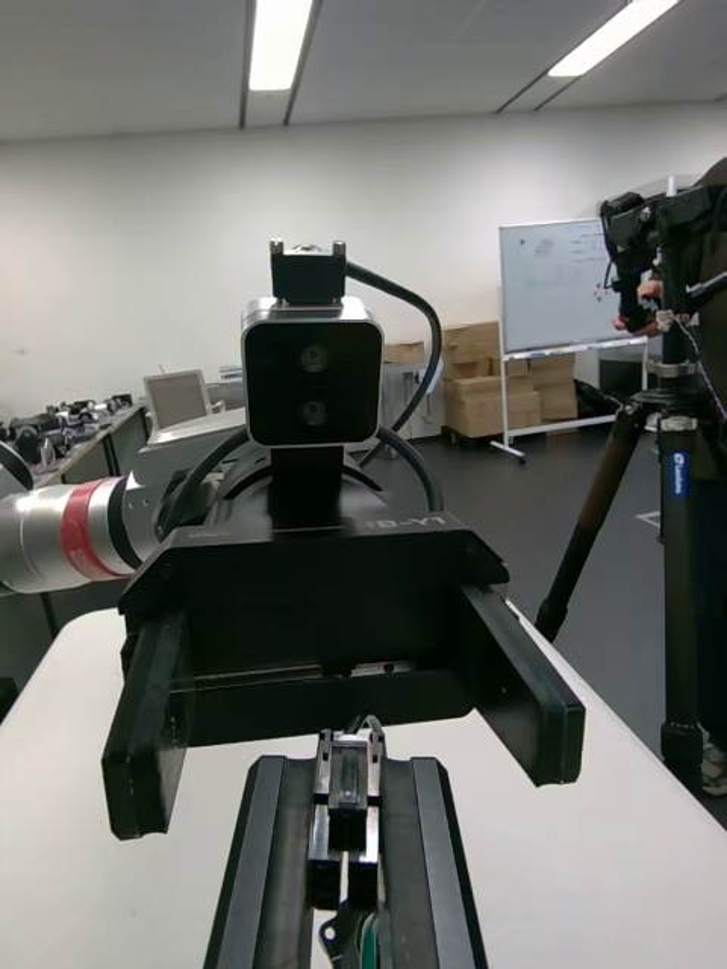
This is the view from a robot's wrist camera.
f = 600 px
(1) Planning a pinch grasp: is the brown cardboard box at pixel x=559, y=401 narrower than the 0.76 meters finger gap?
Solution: Yes.
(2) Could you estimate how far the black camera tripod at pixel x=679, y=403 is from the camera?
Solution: Somewhere near 0.835 meters.
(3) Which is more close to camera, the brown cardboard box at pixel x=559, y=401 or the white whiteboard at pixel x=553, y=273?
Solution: The white whiteboard is nearer the lens.
